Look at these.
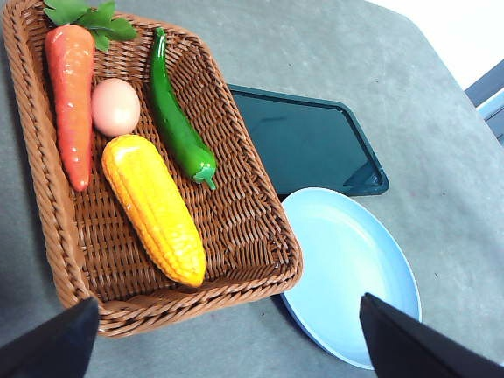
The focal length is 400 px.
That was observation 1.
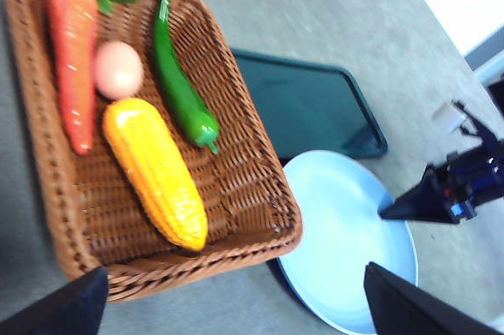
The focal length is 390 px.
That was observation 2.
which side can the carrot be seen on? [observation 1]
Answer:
Left.
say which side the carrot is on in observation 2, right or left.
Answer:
Left.
